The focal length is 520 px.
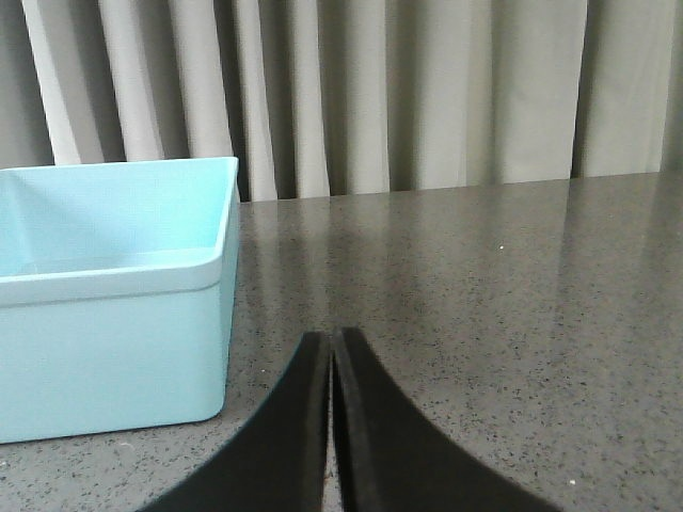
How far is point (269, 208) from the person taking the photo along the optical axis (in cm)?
72.4

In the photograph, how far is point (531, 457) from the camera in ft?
0.898

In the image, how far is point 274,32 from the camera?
2.289 feet

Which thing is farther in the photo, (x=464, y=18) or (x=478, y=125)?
(x=478, y=125)

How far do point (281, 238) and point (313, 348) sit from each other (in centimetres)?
51.1

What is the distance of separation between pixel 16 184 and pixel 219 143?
259 millimetres

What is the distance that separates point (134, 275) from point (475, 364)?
8.83 inches

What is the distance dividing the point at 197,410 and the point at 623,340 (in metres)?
0.294

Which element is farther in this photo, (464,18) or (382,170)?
(382,170)

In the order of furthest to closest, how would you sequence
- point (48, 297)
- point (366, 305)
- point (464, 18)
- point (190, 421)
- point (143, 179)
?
point (464, 18) → point (143, 179) → point (366, 305) → point (190, 421) → point (48, 297)

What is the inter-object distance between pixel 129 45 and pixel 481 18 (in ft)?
1.517

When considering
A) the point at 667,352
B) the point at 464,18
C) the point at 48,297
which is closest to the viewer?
the point at 48,297

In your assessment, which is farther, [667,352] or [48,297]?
[667,352]

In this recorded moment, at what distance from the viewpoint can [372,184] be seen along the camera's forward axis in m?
0.773

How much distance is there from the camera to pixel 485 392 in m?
0.325

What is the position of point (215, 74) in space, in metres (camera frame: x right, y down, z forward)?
(-0.167, -0.208, 0.692)

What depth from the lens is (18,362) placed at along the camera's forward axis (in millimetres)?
272

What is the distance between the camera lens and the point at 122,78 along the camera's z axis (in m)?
0.676

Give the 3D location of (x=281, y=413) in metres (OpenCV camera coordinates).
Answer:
(-0.009, 0.028, 0.080)

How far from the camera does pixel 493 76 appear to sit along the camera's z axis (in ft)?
2.493

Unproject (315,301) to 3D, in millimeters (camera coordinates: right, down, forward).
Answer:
(-23, 60, 451)

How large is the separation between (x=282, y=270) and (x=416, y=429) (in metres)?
0.451

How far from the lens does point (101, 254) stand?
0.568 meters
